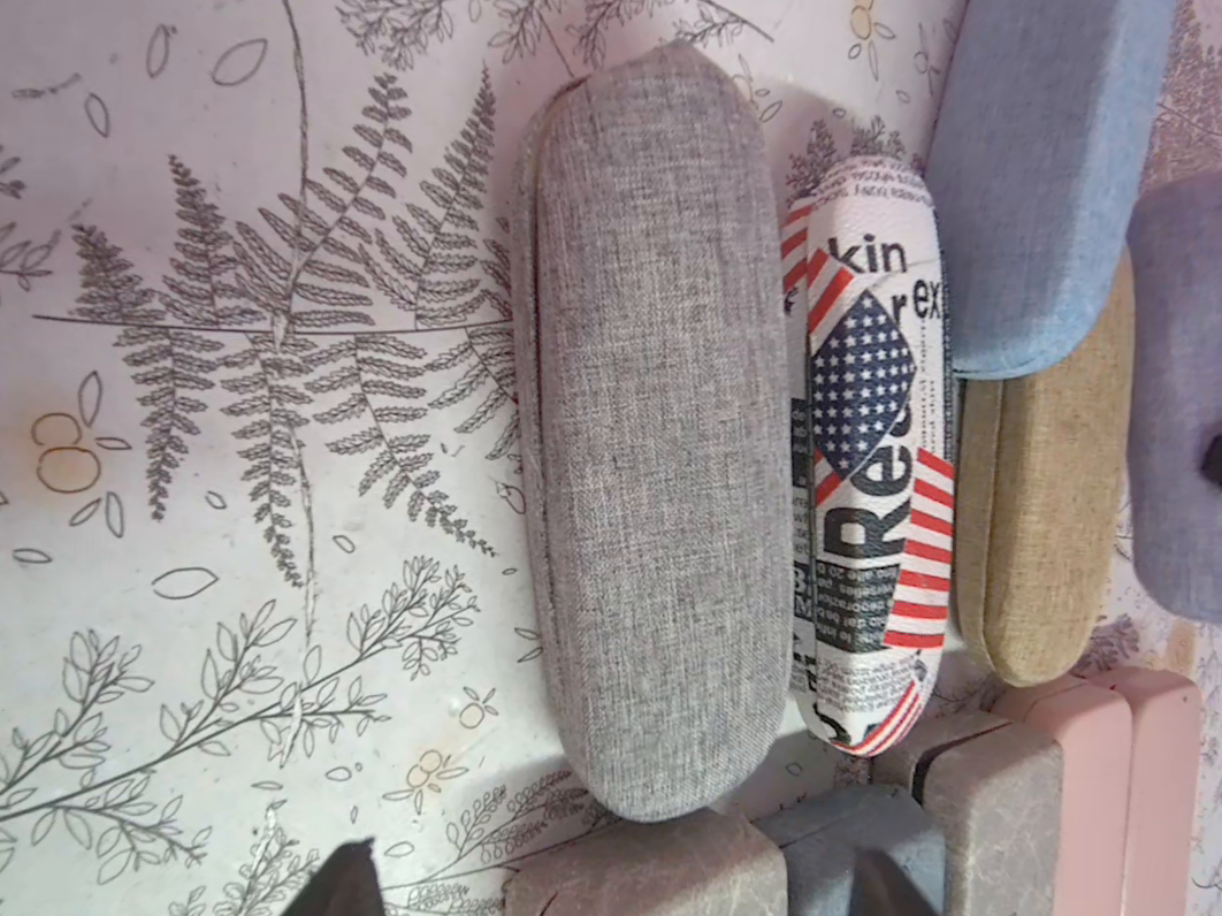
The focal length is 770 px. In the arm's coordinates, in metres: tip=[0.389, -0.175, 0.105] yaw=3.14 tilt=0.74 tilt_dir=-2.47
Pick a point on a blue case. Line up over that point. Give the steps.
Blue case: at (1049, 106)
Where the gripper would land: (392, 670)
Gap right in the image ≈ 0.175 m
Gap up in the image ≈ 0.135 m
Image right, in the arm's axes = (cos(yaw), sin(yaw)) = (cos(3.14), sin(3.14)) = (-1.000, 0.002)
Image up, in the arm's axes = (-sin(yaw), cos(yaw)) = (-0.002, -1.000)
Move = gap right · image right + gap up · image up = 0.175 · (-1.000, 0.002) + 0.135 · (-0.002, -1.000) = (-0.175, -0.135) m
New position = tip + move = (0.389, -0.175) + (-0.175, -0.135) = (0.214, -0.310) m
Distance to move = √((-0.175)² + (-0.135)²) = 0.221 m
Already lined up (within 0.02 m)? 0.221 ≥ 0.02, so no
